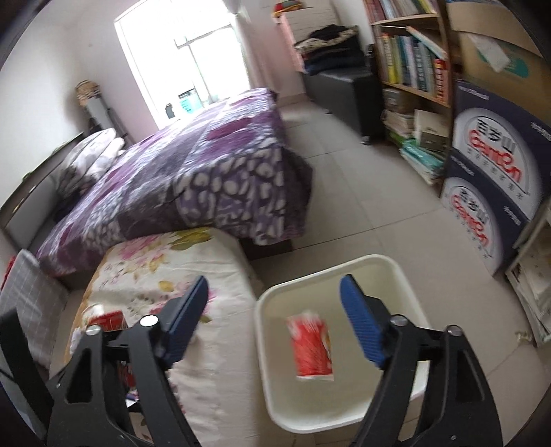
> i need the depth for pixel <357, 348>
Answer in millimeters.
about 387 mm
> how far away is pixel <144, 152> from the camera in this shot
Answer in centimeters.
about 109.5 cm
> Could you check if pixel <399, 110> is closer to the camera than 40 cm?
no
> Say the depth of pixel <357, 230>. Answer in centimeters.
about 67.5 cm
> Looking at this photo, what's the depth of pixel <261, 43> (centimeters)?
about 161.8 cm
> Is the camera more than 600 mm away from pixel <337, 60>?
yes
